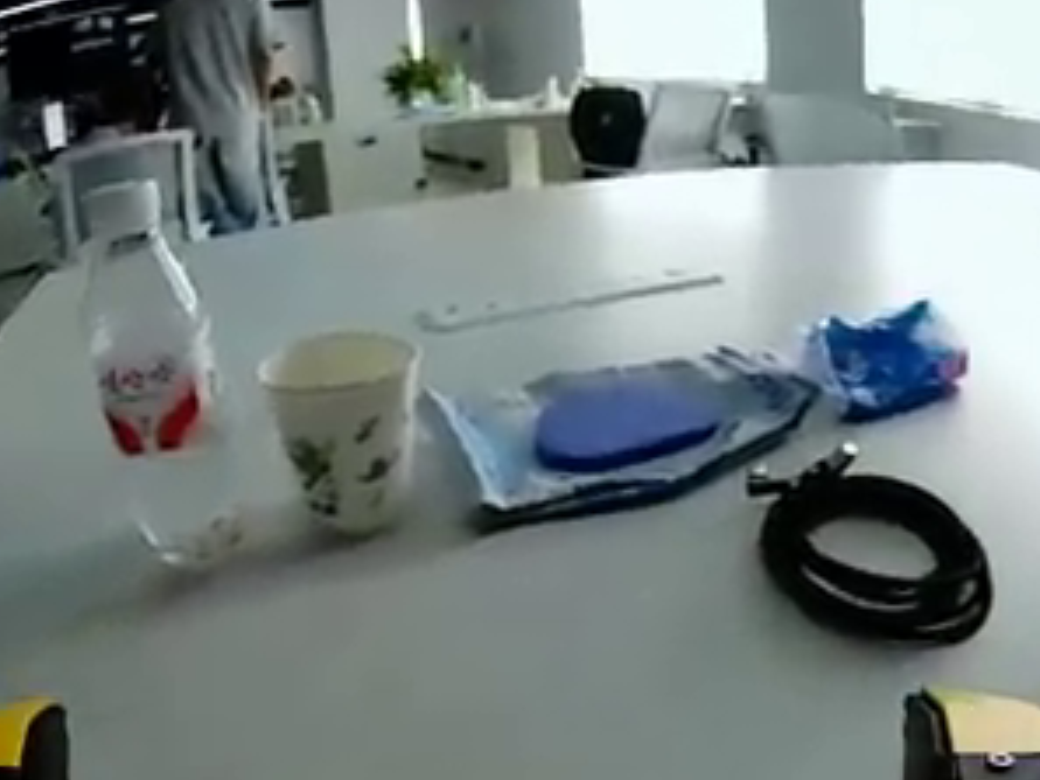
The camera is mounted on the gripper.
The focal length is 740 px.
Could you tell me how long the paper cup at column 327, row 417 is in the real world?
9.6 centimetres or so.
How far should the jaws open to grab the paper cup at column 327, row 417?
My estimate is 6.0 centimetres.
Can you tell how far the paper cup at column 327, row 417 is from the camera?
The camera is 31.4 centimetres from the paper cup at column 327, row 417.
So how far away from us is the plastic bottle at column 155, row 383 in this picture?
Maybe 29.0 centimetres.
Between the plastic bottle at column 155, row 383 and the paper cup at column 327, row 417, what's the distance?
Around 7.5 centimetres.
